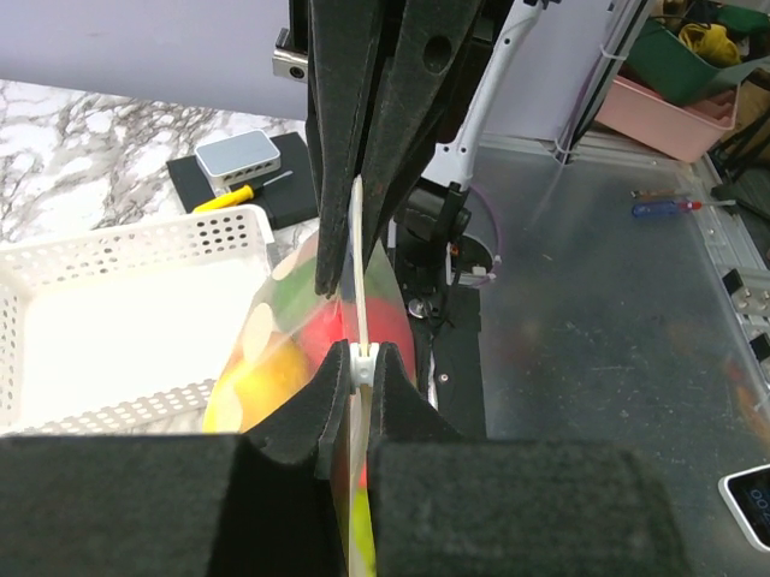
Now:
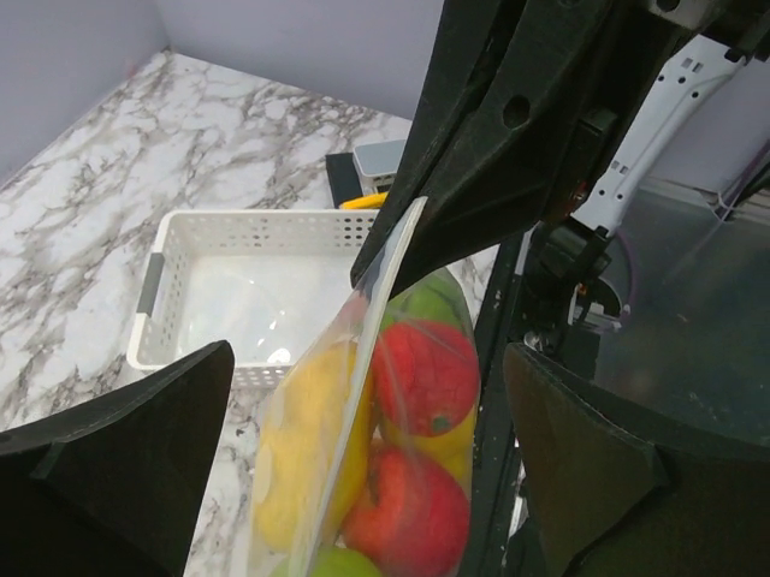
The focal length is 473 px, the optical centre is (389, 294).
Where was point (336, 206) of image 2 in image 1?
[188, 212]
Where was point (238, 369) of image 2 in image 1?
[105, 410]
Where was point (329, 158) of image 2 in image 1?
[170, 164]
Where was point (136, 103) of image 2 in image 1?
out of view
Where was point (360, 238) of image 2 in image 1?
[221, 241]
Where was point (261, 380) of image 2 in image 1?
[135, 416]
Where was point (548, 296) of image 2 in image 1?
[422, 262]
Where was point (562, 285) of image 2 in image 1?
[433, 247]
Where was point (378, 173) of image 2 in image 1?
[227, 171]
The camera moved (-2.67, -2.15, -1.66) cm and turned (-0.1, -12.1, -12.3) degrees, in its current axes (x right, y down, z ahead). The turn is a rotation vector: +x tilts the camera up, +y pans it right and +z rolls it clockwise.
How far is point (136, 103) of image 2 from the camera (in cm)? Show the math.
Match in image 1: out of view, so can't triangulate
Estimated depth ≈ 80.2 cm
